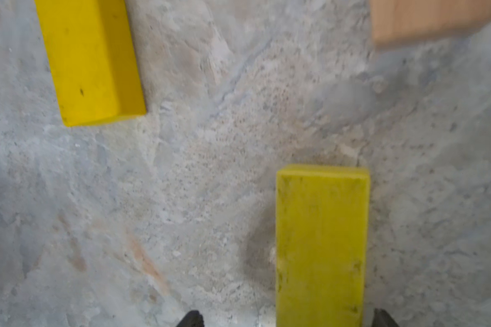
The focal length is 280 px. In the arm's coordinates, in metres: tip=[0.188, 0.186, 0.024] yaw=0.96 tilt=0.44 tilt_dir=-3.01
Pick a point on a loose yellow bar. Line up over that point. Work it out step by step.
Loose yellow bar: at (321, 265)
Going straight down, the gripper lands at: (284, 322)
Offset right in the picture ≈ 0.012 m
Offset up in the picture ≈ 0.021 m
Picture right, in the arm's axes = (cos(yaw), sin(yaw)) = (cos(0.96), sin(0.96)) = (0.574, 0.819)
Picture up, in the arm's axes = (-sin(yaw), cos(yaw)) = (-0.819, 0.574)
Move = offset right × picture right + offset up × picture up = 0.012 × (0.574, 0.819) + 0.021 × (-0.819, 0.574) = (-0.010, 0.022) m
Goal = tip + move = (0.188, 0.186) + (-0.010, 0.022) = (0.178, 0.208) m
Distance to move = √((-0.010)² + 0.022²) = 0.024 m
Lined up before the move (within 0.02 m)? 0.024 ≥ 0.02, so no
